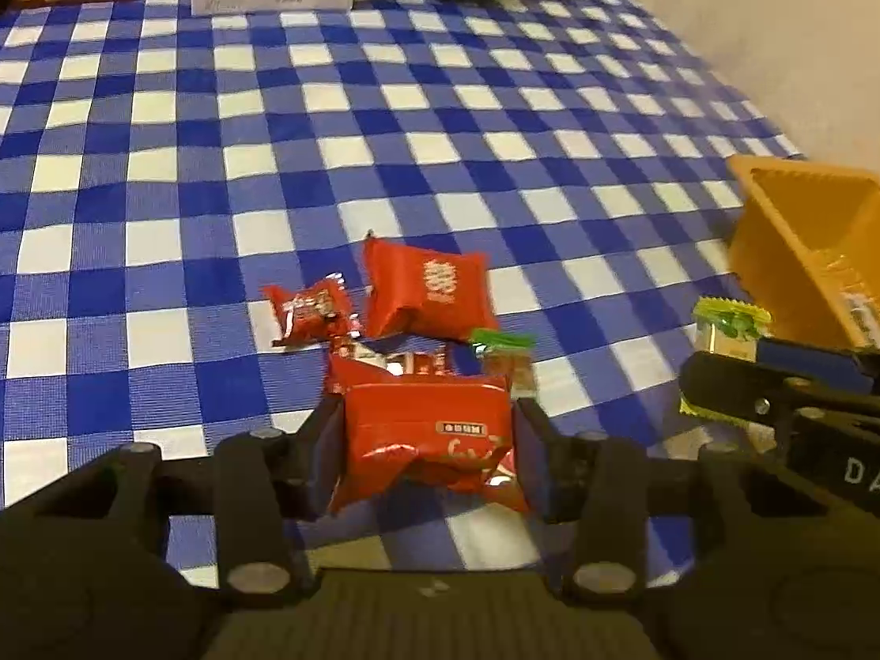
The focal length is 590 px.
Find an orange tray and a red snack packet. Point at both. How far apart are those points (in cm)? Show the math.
Orange tray: at (863, 270), depth ≈ 37.9 cm
Red snack packet: at (423, 292), depth ≈ 24.2 cm
Difference across the image ≈ 34.7 cm
Depth difference = 37.9 - 24.2 = 13.7 cm
Total distance = √(difference across the image² + depth difference²) = √(34.7² + 13.7²) = 37.3 cm
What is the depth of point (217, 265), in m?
0.257
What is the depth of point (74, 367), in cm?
20.3
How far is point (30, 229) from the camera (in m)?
0.238
